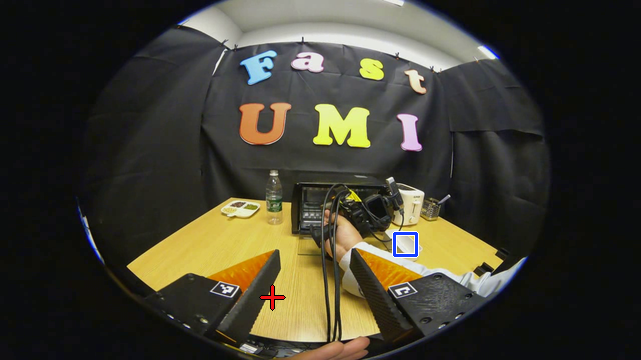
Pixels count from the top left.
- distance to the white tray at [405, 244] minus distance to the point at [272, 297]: 176mm
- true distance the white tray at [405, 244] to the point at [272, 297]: 387mm
